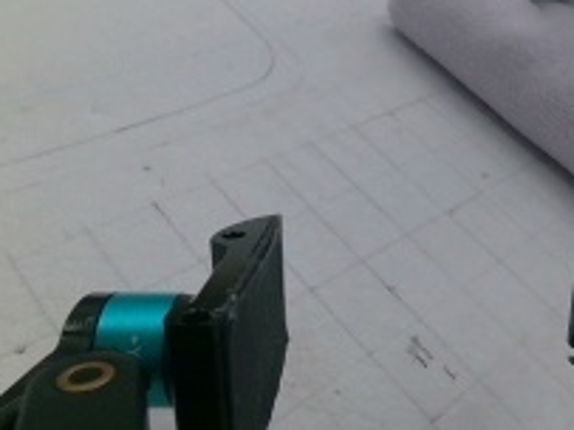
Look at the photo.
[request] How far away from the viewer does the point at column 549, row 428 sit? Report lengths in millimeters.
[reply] 147 mm
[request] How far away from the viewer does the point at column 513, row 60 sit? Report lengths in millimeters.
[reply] 223 mm
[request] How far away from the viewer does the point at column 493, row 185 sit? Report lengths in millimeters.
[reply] 210 mm
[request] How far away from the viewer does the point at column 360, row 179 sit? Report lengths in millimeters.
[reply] 200 mm
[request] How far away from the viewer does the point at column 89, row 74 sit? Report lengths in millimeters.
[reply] 213 mm
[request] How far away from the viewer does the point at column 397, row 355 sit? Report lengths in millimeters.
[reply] 155 mm
